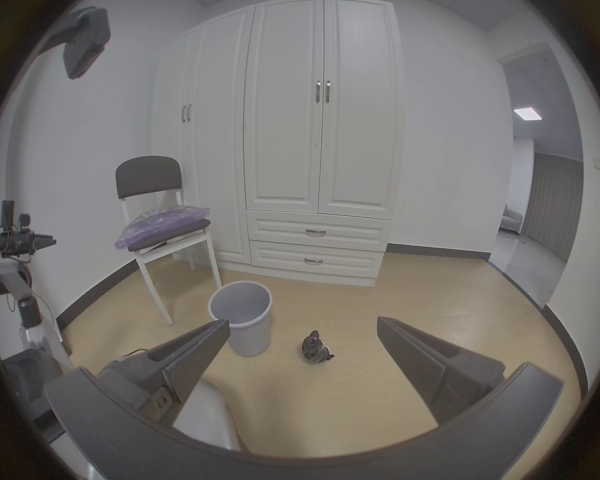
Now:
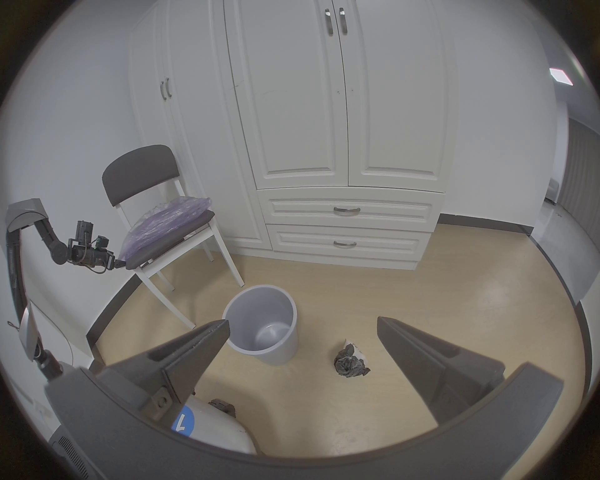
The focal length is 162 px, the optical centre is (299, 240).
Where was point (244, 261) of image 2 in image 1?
[224, 273]
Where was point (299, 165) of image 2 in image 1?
[283, 194]
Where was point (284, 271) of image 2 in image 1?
[260, 283]
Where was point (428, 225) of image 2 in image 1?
[381, 245]
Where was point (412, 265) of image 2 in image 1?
[371, 282]
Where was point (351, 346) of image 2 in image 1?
[316, 331]
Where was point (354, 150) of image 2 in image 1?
[324, 187]
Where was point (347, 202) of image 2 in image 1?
[316, 226]
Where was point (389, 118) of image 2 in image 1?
[350, 165]
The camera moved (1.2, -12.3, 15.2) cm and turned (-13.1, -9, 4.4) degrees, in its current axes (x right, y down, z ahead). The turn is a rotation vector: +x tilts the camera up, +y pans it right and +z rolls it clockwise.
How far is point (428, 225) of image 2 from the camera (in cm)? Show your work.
In image 1: (381, 245)
Lens distortion: too large to triangulate
Depth ~ 57.6 cm
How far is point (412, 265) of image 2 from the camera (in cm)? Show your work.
In image 1: (371, 282)
Lens distortion: too large to triangulate
Depth ~ 73.7 cm
